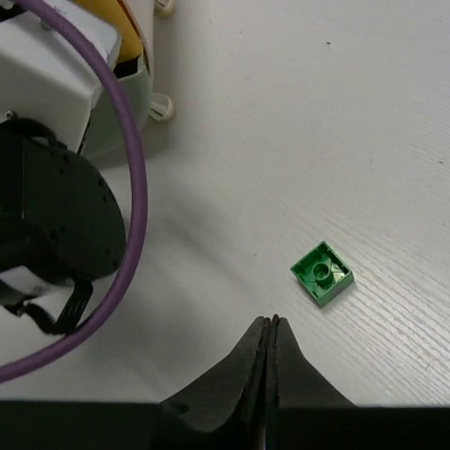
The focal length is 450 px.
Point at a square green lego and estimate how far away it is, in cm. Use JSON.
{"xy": [321, 272], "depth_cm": 32.6}
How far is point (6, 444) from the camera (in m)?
0.032
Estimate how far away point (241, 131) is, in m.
0.387
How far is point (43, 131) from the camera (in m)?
0.209
